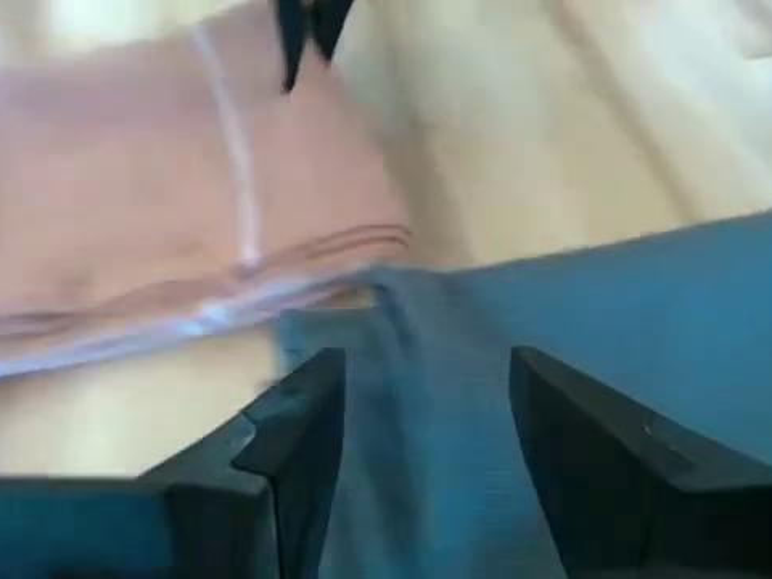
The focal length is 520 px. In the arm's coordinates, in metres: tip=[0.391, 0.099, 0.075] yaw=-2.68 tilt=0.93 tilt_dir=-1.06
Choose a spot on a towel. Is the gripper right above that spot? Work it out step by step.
Towel: at (134, 200)
Where the gripper would land: (431, 464)
Gap right in the image ≈ -0.123 m
Gap up in the image ≈ 0.112 m
Image right, in the arm's axes = (cos(yaw), sin(yaw)) = (cos(-2.68), sin(-2.68)) = (-0.895, -0.445)
Image up, in the arm's axes = (-sin(yaw), cos(yaw)) = (0.445, -0.895)
Move = gap right * image right + gap up * image up = -0.123 * (-0.895, -0.445) + 0.112 * (0.445, -0.895) = (0.160, -0.046) m
New position = tip + move = (0.391, 0.099) + (0.160, -0.046) = (0.551, 0.053) m
Distance to move = sqrt(0.160^2 + (-0.046)^2) = 0.166 m
Lined up (within 0.02 m)? 0.166 >= 0.02, so no
